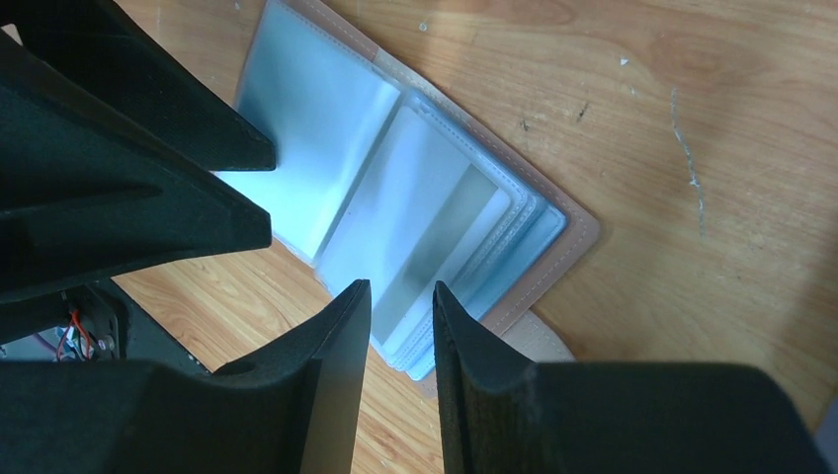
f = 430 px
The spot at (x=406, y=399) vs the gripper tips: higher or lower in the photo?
The spot at (x=406, y=399) is lower in the photo.
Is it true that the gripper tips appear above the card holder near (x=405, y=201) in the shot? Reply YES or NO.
NO.
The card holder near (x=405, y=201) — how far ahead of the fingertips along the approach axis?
Around 3.1 centimeters to go.
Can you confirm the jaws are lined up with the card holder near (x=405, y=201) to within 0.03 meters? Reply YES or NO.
YES
